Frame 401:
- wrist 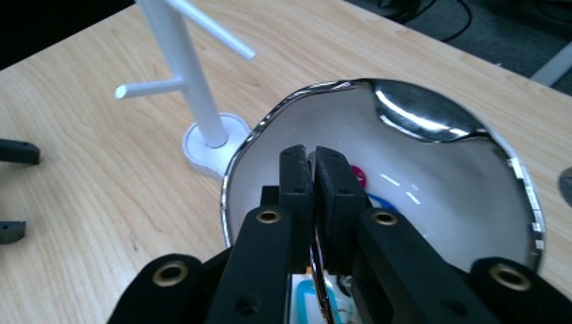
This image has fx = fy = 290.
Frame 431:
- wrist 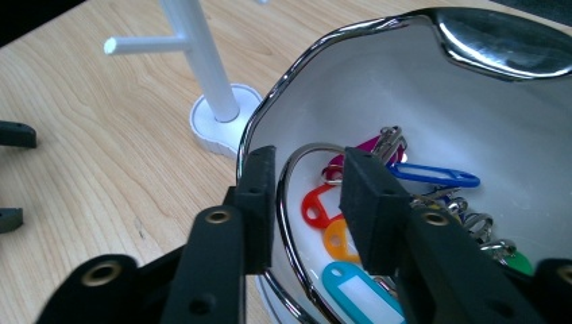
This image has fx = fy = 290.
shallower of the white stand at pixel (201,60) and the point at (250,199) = The point at (250,199).
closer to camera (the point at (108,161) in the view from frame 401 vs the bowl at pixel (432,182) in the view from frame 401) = The bowl at pixel (432,182) in the view from frame 401.
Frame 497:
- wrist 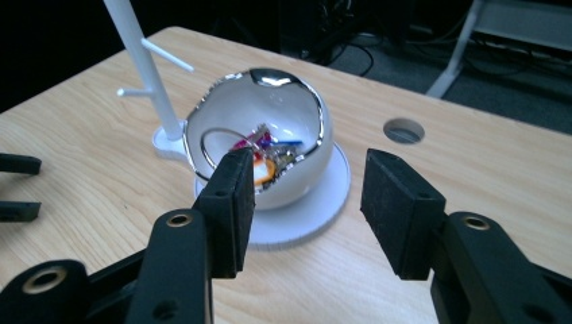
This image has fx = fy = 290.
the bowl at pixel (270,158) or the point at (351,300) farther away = The bowl at pixel (270,158).
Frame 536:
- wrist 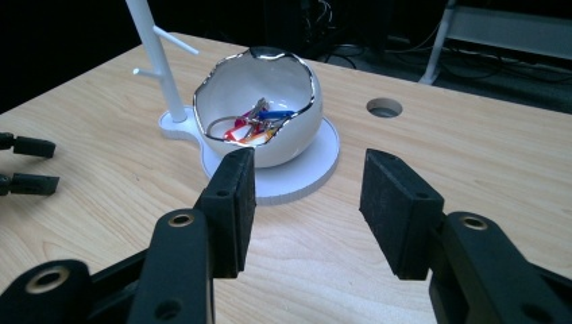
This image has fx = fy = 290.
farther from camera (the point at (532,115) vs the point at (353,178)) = The point at (532,115).
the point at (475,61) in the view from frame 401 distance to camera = 291 mm.
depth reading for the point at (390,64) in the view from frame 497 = 1652 mm.
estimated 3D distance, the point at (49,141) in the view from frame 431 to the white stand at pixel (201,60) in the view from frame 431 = 186 mm.
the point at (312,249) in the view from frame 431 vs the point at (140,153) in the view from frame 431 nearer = The point at (312,249) in the view from frame 431.
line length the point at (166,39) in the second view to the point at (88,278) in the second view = 126 mm.
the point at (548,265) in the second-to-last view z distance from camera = 247 mm.
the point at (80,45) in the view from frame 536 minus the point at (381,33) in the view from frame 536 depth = -548 mm.
